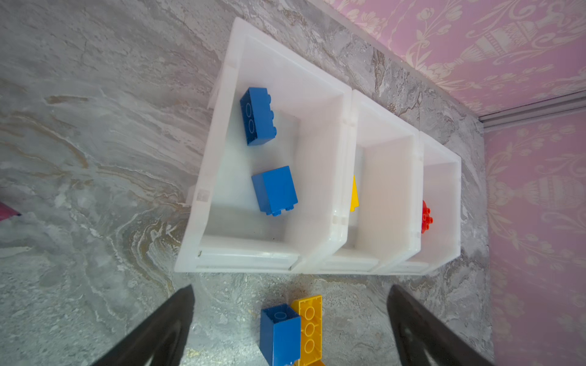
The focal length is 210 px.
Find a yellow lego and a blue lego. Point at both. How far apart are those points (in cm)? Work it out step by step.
Yellow lego: at (308, 306), depth ≈ 22.8 cm
Blue lego: at (273, 182), depth ≈ 20.3 cm
Offset in the image plane ≈ 13.5 cm
Depth offset = 22.8 - 20.3 = 2.5 cm
Total distance = √(offset in the image plane² + depth offset²) = √(13.5² + 2.5²) = 13.7 cm
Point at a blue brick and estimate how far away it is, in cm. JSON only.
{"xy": [255, 101], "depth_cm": 20.0}
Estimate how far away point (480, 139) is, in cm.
57.1
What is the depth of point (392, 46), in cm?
40.5
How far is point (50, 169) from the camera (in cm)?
15.1
